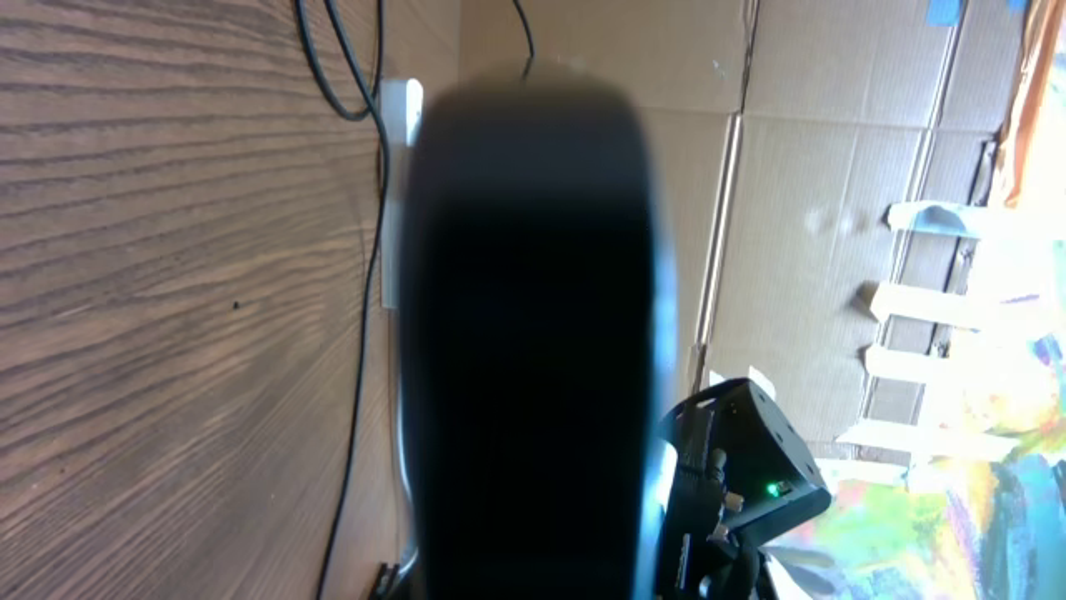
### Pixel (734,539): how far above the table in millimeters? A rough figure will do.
Its height is 253 millimeters.

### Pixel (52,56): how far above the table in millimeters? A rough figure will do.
Its height is 0 millimeters.

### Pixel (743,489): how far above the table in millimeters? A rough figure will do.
Its height is 246 millimeters.

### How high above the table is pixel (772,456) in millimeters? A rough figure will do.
Its height is 256 millimeters.

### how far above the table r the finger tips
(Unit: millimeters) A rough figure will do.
The tips are 147 millimeters up.

